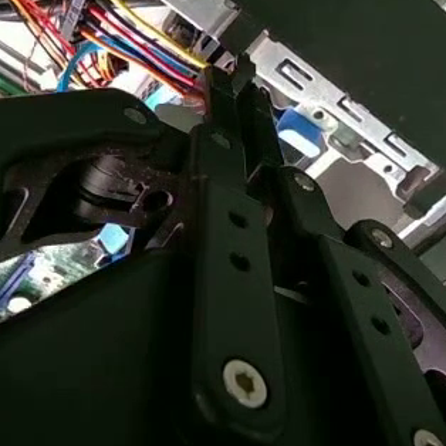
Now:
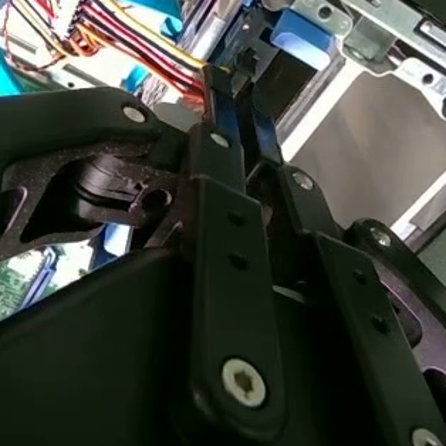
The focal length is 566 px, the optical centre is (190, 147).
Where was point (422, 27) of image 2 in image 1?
[390, 138]
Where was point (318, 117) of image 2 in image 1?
hidden
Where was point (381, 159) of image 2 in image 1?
[338, 207]
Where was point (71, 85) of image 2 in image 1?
hidden
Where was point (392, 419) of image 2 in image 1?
on the gripper
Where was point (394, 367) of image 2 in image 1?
on the gripper
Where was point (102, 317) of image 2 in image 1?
on the gripper
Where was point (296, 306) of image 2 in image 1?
on the gripper
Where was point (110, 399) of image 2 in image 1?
on the gripper
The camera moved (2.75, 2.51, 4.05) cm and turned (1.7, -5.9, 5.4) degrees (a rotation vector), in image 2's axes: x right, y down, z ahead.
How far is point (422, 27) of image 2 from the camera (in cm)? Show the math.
Match in image 1: (390, 138)
Lens distortion: small
Without the rotation = (390, 138) rotated by (-1.7, 5.9, -5.4) degrees = (457, 132)
Shift in y = 132 - 27 = 105 px
Pixels from centre = 132 - 147 = -15 px
Depth = (focal length * move down - pixels from centre * move ahead) / shift = (566 * 2.51 - (-15) * 4.05) / 105 = (1420.66 - (-60.75)) / 105 = 1481.41 / 105 = 14.1 cm
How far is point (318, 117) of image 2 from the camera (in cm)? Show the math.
Match in image 1: hidden, so can't triangulate
Estimated depth ~ 16.9 cm
